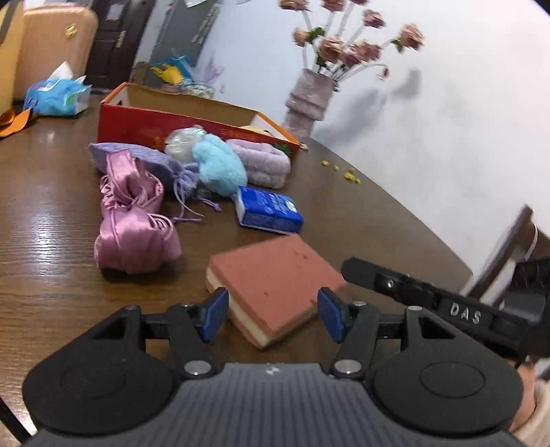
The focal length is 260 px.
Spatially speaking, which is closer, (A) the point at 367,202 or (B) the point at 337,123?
(A) the point at 367,202

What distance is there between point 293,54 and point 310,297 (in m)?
1.394

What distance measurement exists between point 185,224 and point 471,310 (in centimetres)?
25.0

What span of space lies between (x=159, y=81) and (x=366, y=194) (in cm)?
289.1

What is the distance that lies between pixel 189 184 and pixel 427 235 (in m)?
0.587

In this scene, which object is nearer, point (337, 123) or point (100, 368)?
point (100, 368)

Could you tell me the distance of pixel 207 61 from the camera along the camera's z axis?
2227 millimetres

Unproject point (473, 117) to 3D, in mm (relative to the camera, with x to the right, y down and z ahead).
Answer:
(560, -314, 505)

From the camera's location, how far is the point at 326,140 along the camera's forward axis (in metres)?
0.981

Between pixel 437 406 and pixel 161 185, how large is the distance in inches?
10.00

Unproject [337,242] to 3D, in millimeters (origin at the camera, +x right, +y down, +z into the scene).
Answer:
(86, 18, 342)

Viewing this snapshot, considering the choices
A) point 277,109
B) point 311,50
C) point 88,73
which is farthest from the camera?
point 88,73

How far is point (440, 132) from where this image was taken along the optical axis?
60.0 cm

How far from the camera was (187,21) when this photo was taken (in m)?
2.111

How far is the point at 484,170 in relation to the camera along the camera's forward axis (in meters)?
0.502

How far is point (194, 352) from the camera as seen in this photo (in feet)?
0.218

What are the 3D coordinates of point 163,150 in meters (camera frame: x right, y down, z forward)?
(-0.159, -0.114, 0.333)

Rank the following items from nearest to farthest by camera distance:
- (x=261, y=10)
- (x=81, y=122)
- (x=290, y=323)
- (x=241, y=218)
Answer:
(x=290, y=323), (x=241, y=218), (x=81, y=122), (x=261, y=10)

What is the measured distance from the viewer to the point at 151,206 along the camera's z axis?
0.203 m

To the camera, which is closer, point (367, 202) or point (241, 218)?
point (241, 218)

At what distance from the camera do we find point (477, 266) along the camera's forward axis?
52.5 cm

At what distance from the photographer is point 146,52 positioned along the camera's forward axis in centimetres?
327.2

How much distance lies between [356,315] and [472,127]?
0.740 m
